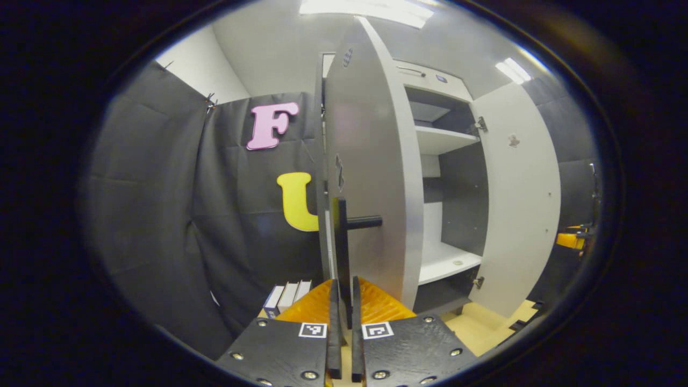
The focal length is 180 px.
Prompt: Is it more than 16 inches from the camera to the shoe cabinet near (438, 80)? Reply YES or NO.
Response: NO

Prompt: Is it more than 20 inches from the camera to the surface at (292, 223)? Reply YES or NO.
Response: YES

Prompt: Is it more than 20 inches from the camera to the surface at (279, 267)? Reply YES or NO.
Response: YES

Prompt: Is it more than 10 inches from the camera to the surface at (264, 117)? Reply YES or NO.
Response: YES

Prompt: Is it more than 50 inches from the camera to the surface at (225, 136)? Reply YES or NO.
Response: NO

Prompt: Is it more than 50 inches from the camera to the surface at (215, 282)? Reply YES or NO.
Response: NO

